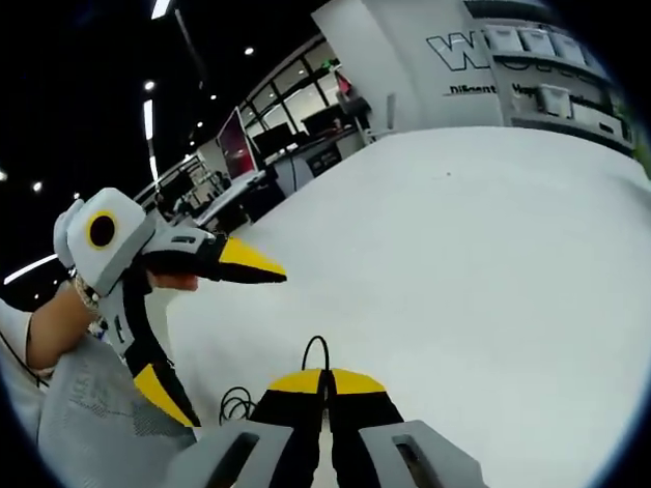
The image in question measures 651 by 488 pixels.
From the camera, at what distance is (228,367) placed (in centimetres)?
21.8

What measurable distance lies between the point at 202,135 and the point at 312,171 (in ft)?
9.915

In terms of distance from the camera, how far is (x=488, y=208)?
0.244 m

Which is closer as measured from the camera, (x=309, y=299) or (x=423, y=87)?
(x=309, y=299)

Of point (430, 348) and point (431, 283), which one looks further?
point (431, 283)

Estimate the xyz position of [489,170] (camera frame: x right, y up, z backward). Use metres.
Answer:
(0.316, 0.149, -0.320)

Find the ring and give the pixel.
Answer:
(315, 355)

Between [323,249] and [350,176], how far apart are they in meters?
0.322

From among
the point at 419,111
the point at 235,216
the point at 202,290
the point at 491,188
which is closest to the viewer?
the point at 491,188

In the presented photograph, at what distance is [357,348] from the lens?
0.180 metres

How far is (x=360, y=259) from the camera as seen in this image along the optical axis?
28.1cm

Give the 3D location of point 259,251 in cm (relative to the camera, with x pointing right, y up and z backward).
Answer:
(-13.6, -1.4, -44.0)

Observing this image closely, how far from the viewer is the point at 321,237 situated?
37.2cm

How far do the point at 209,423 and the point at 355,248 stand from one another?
29.5cm

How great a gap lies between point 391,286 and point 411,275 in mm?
25

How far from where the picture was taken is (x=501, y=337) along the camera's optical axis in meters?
0.121

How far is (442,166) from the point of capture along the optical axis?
412 millimetres

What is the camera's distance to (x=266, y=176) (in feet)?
2.193
